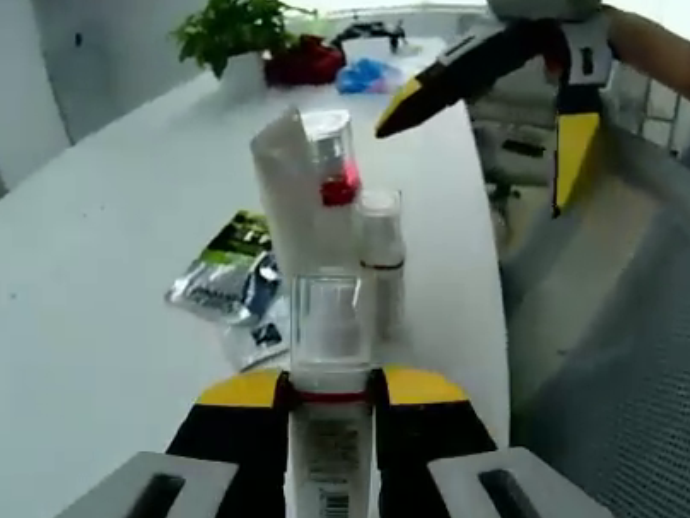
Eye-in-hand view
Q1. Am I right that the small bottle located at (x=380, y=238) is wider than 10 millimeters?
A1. Yep.

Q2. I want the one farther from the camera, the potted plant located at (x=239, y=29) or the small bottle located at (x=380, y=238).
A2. The potted plant.

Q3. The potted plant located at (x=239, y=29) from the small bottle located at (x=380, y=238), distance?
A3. 808 millimeters.

